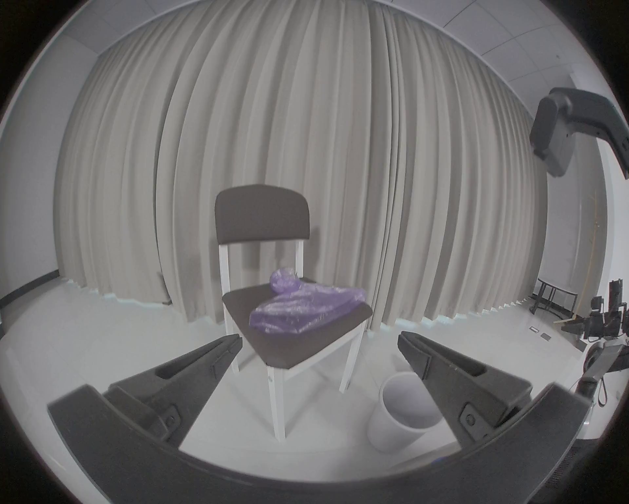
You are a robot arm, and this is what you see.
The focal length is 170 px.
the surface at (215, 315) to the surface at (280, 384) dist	84.5 centimeters.
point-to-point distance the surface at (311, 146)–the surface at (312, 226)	46.9 centimeters.
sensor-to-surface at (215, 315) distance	93.8 centimeters.
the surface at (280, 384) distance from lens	30.7 centimeters.
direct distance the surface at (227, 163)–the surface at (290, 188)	39.0 centimeters.
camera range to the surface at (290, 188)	86.2 centimeters.
